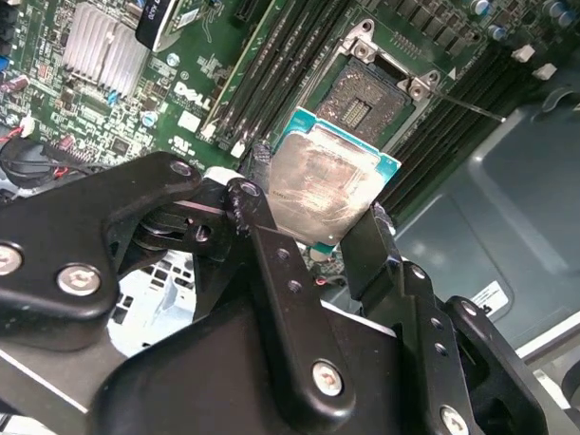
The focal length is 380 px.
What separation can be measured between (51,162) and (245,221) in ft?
0.818

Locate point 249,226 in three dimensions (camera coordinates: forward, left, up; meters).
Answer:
(0.095, 0.010, -0.002)

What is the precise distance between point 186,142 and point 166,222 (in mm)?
189

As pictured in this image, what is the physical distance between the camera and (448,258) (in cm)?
25.3

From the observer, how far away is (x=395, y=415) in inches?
2.80

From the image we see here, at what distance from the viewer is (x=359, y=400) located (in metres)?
0.070

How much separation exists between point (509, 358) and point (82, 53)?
269mm

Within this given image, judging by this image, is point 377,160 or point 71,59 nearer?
point 377,160

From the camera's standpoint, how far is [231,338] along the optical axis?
0.068 meters

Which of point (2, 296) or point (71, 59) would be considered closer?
point (2, 296)

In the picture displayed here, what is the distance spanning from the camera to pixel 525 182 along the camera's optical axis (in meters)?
0.230

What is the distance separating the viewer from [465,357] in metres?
0.104

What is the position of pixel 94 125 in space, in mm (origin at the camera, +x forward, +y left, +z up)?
(268, 141, 66)

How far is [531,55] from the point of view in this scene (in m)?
0.225

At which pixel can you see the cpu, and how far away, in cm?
(314, 180), 14.0 cm

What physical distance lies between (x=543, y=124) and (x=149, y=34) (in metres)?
0.238

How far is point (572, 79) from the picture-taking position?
9.01 inches

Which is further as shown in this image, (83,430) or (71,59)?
(71,59)
